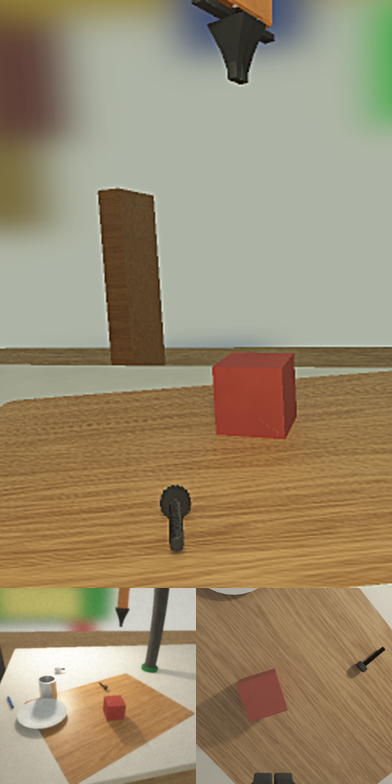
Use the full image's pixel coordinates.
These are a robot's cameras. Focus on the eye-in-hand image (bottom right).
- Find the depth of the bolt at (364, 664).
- 42.0 centimetres
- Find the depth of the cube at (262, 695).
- 36.8 centimetres
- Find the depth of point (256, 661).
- 42.0 centimetres
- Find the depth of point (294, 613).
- 41.4 centimetres
